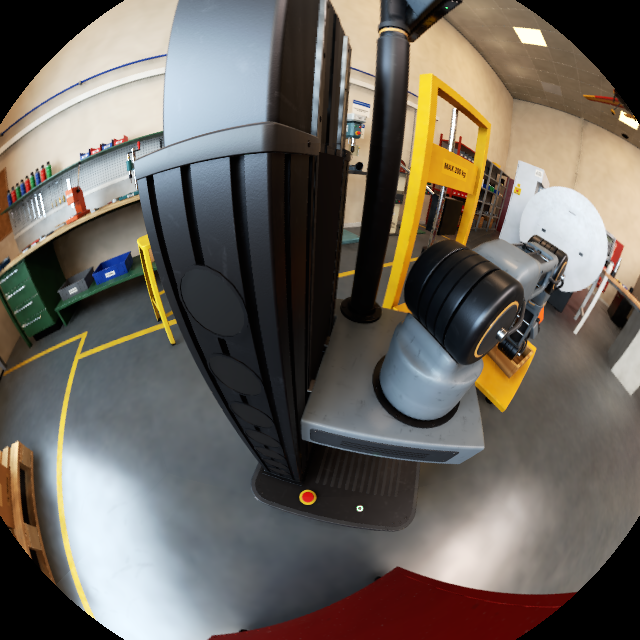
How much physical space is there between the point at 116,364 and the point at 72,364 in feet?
1.841

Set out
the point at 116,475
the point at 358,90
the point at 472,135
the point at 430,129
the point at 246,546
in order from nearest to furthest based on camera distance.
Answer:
the point at 430,129
the point at 246,546
the point at 116,475
the point at 358,90
the point at 472,135

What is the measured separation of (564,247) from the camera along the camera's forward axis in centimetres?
145.4

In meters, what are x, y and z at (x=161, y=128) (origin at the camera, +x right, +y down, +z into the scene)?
(-1.571, -1.898, 1.254)

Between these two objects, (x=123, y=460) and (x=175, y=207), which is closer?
(x=175, y=207)

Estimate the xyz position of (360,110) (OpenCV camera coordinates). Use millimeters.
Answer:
(544, -2814, 2075)

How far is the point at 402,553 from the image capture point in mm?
478

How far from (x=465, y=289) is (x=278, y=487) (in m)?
0.669

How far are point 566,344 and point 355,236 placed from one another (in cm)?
291.9

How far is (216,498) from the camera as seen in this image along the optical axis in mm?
630

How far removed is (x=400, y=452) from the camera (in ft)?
0.914

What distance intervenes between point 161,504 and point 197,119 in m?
1.153

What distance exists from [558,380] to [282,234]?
7.406 ft

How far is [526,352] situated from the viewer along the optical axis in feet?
2.153

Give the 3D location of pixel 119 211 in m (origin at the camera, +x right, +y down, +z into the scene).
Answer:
(-2.108, -1.141, 1.509)

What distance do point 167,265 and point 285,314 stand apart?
102 mm

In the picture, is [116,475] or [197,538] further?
[116,475]

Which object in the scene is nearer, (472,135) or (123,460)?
(123,460)

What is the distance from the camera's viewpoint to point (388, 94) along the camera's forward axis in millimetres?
196

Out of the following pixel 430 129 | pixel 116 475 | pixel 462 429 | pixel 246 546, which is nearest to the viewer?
pixel 462 429

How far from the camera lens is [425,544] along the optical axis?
0.493 metres

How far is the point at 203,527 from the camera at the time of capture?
520 mm

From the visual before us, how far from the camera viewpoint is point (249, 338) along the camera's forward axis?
0.538ft
